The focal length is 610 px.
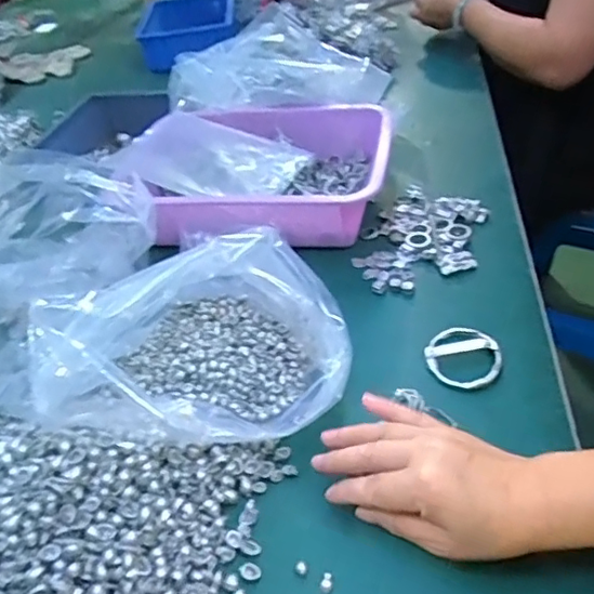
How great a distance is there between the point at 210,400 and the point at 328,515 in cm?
12.5

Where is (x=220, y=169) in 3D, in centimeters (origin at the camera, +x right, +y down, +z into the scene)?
(-9.0, -14.9, 71.3)

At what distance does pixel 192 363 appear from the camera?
0.494 metres

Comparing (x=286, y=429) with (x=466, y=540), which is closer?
(x=466, y=540)

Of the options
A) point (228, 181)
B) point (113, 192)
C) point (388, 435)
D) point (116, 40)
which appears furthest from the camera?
point (116, 40)

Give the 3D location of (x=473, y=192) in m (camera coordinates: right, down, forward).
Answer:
(0.197, -0.117, 0.683)

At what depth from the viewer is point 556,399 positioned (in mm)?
477

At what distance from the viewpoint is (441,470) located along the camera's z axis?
35.4 centimetres

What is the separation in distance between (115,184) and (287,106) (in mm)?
253

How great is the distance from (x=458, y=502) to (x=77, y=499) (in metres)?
0.241

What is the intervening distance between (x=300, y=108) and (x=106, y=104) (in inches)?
13.44

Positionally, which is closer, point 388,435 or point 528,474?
point 528,474

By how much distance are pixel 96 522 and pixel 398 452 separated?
0.658 ft

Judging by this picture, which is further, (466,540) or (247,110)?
(247,110)

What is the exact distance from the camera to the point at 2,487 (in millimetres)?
392

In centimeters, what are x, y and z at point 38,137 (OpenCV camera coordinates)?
(-39.8, -24.5, 94.0)

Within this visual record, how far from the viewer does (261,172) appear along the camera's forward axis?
71.7cm

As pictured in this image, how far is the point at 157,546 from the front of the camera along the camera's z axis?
15.74 inches

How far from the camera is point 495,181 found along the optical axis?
0.698 m

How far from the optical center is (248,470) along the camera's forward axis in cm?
44.6

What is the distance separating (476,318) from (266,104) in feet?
1.247

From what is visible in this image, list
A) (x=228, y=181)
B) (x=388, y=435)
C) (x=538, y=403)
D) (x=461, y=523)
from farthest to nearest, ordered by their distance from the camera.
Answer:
1. (x=228, y=181)
2. (x=538, y=403)
3. (x=388, y=435)
4. (x=461, y=523)

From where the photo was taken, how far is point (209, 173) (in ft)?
2.320
